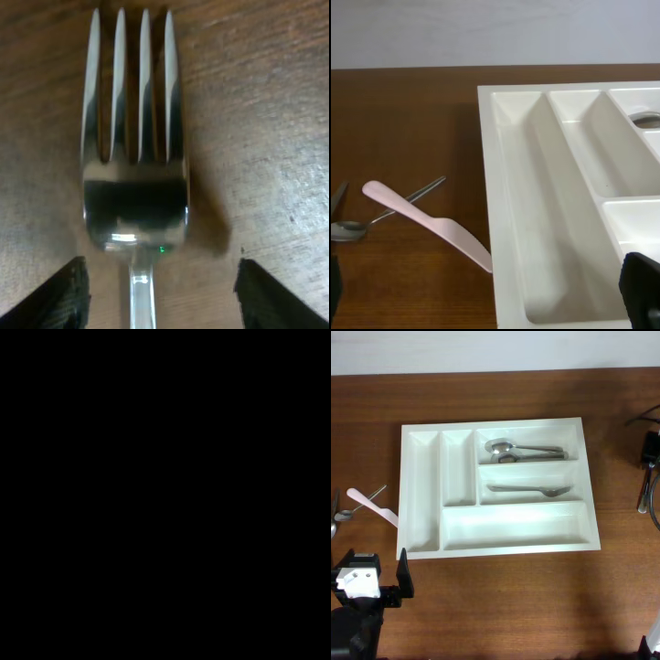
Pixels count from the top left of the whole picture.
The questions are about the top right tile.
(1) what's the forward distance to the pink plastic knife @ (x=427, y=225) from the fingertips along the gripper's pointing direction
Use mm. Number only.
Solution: 167
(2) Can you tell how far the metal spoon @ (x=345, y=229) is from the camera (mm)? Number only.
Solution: 282
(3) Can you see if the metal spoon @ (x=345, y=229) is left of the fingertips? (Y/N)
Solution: Y
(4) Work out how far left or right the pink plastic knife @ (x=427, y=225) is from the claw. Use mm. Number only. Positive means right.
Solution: -54
